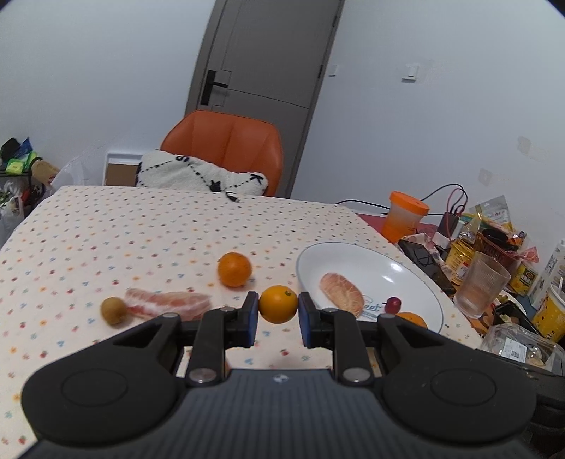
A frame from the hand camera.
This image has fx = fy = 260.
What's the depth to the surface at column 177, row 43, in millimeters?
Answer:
The surface at column 177, row 43 sits about 1203 millimeters away.
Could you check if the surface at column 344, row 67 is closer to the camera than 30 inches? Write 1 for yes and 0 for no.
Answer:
0
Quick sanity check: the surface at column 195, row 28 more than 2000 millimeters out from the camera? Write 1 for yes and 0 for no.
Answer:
0
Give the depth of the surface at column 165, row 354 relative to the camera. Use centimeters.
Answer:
That's 7.3 centimeters.
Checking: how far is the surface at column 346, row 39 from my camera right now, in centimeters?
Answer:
137.5 centimeters from the camera.
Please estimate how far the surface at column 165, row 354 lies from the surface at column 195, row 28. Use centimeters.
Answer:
I get 179.5 centimeters.
